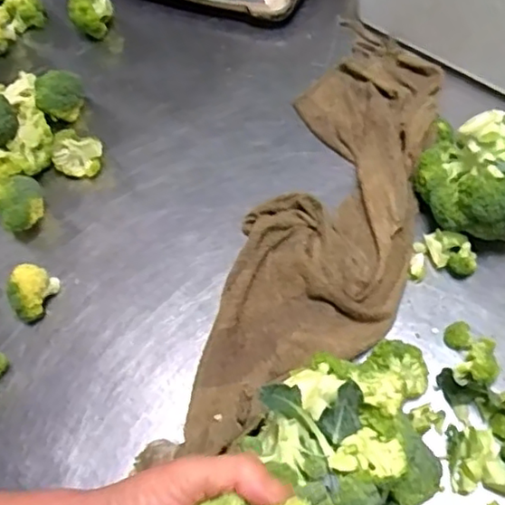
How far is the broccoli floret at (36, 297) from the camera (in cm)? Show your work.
Edges: (45, 269), (16, 316)
Real span ≈ 4.9 cm
Span in pixels = √((45 − 16)² + (316 − 269)²) = 55 px
Focal length ≈ 640 px
Depth = focal length × real span ÷ span in pixels = 640 × 4.9 ÷ 55 = 57.0 cm
